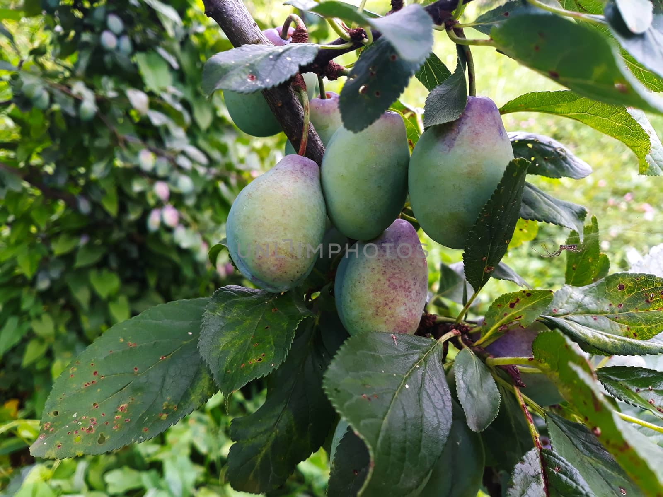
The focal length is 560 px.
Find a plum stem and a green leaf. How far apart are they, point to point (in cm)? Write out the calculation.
Plum stem: at (306, 119), depth ≈ 16.6 cm
Green leaf: at (128, 384), depth ≈ 17.1 cm
Gap across the image ≈ 9.7 cm
Depth gap = 17.1 - 16.6 = 0.5 cm
Distance = √(gap across the image² + depth gap²) = √(9.7² + 0.5²) = 9.7 cm
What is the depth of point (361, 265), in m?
0.17
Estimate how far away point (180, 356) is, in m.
0.18
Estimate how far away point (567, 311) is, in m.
0.17
